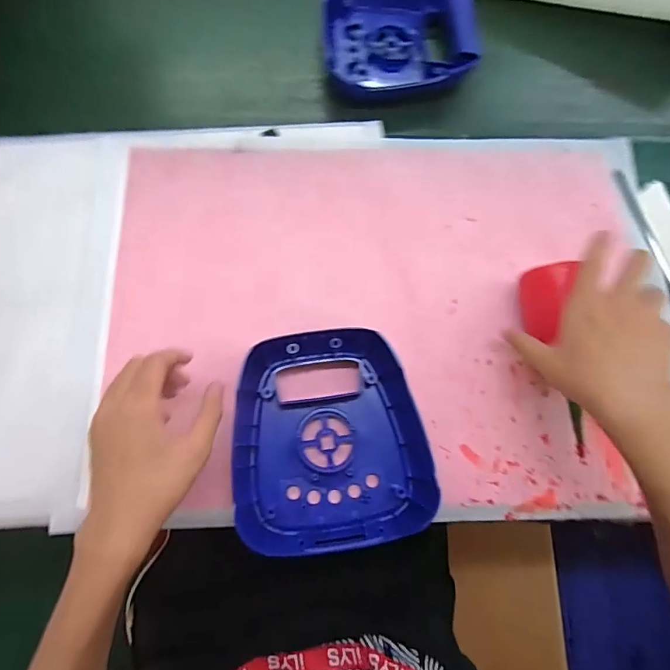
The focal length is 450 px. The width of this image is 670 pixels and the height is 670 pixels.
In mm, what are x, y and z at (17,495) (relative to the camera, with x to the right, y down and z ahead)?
(-284, 142, 390)

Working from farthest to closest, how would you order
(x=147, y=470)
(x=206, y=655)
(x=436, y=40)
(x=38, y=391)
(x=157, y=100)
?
(x=157, y=100)
(x=436, y=40)
(x=206, y=655)
(x=38, y=391)
(x=147, y=470)

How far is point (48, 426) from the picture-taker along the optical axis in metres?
0.409

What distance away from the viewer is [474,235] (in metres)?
0.478

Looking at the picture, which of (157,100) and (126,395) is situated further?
(157,100)

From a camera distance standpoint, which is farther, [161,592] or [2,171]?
[161,592]

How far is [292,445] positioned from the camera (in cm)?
41.2

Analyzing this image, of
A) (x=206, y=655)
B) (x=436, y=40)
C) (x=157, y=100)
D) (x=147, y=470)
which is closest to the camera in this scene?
(x=147, y=470)

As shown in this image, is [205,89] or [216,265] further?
[205,89]

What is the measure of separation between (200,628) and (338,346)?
354mm

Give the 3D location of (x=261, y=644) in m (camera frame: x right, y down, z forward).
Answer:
(-0.084, 0.342, 0.513)

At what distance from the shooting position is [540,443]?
440 millimetres

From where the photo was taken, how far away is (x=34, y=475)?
397 mm

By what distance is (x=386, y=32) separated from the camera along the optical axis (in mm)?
543

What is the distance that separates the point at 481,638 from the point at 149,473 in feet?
2.598

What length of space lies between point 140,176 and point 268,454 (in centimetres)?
31.9

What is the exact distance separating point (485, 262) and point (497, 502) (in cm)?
23.1

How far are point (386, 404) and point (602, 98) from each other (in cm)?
47.1

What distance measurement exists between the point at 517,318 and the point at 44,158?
526 millimetres

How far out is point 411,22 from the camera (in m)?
0.547

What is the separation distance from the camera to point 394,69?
0.542 meters

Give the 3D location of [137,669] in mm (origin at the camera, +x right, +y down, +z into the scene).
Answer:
(-204, 340, 464)

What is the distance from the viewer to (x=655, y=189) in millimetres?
511
